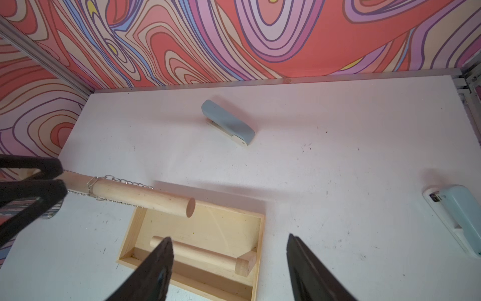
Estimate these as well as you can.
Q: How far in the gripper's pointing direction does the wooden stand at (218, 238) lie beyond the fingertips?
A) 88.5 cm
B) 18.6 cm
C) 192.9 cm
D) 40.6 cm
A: B) 18.6 cm
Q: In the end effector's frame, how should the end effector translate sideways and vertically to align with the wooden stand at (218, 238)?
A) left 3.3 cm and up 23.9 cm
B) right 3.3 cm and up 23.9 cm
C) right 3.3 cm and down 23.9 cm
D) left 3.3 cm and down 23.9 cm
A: D) left 3.3 cm and down 23.9 cm
